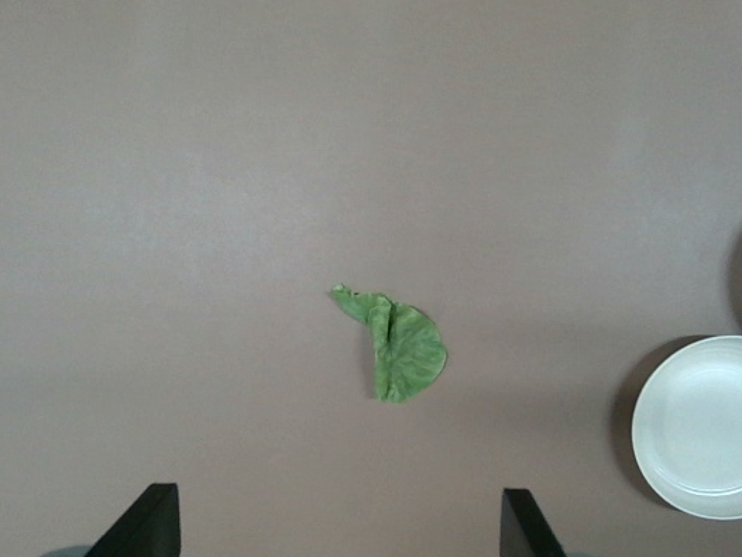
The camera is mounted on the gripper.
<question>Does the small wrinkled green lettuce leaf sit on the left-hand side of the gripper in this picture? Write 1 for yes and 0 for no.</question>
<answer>0</answer>
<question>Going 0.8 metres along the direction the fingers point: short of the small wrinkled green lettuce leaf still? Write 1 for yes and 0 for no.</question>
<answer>0</answer>
